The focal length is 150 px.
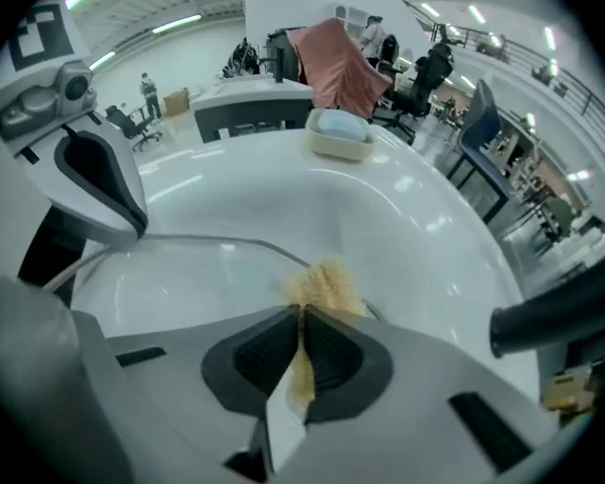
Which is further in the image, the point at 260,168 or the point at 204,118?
the point at 204,118

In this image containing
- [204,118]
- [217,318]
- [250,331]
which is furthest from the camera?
[204,118]

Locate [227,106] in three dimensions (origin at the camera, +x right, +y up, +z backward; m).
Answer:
(-0.236, 0.417, -0.346)

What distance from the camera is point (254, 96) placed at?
0.345m

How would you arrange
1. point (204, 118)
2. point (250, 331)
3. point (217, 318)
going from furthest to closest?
point (204, 118) > point (217, 318) > point (250, 331)

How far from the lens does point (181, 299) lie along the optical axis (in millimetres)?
117

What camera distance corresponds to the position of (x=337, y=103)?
0.794 meters

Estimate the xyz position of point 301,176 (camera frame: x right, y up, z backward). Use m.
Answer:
(0.000, 0.060, -0.133)

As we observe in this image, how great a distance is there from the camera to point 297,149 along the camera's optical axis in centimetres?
14.9

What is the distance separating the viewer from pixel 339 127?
130mm

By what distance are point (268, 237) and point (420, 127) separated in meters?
3.087

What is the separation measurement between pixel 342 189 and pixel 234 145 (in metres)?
0.138

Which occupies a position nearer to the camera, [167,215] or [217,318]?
[167,215]

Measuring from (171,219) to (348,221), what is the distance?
0.163 metres

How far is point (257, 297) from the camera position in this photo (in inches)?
6.12

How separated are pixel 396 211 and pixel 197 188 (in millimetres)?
179

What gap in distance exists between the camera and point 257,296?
156 mm

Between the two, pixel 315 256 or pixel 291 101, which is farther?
pixel 291 101

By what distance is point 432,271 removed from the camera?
0.094m

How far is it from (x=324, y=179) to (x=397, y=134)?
2030 mm

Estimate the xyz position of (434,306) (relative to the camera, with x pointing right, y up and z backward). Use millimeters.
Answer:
(97, -49, -88)

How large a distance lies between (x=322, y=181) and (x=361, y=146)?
52mm

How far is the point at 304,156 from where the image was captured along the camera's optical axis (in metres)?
0.143
